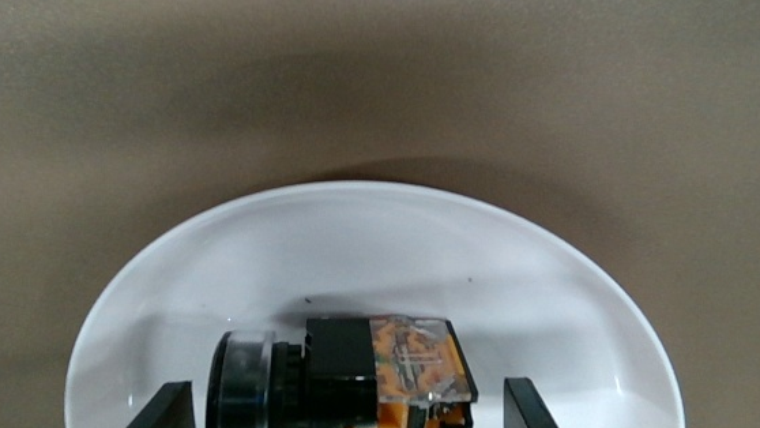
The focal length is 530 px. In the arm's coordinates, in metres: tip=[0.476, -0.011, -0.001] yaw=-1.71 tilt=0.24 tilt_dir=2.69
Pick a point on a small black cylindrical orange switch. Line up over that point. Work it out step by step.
Small black cylindrical orange switch: pixel (347, 395)
Spot straight below the gripper: (348, 389)
Error right in the picture ≈ 0.004 m
Error up in the picture ≈ 0.022 m
Picture right, in the arm's axes = (cos(yaw), sin(yaw)) = (cos(-1.71), sin(-1.71)) = (-0.139, -0.990)
Picture up, in the arm's axes = (-sin(yaw), cos(yaw)) = (0.990, -0.139)
Move = error right × picture right + error up × picture up = 0.004 × (-0.139, -0.990) + 0.022 × (0.990, -0.139) = (0.021, -0.007) m
Goal = tip + move = (0.476, -0.011) + (0.021, -0.007) = (0.497, -0.018) m
Distance to move = √(0.021² + (-0.007)²) = 0.022 m
Already lined up (within 0.02 m)? 0.022 ≥ 0.02, so no
